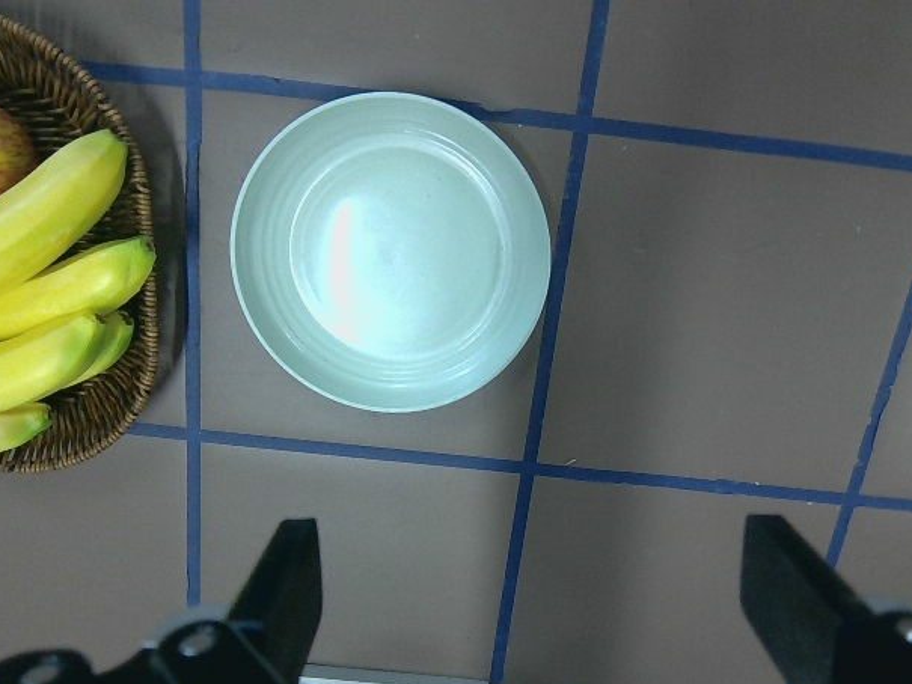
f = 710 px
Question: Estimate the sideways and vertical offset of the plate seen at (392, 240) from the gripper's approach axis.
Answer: Shift 2.9 inches to the left and 2.1 inches up.

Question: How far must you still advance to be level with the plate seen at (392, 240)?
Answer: Approximately 12.0 inches.

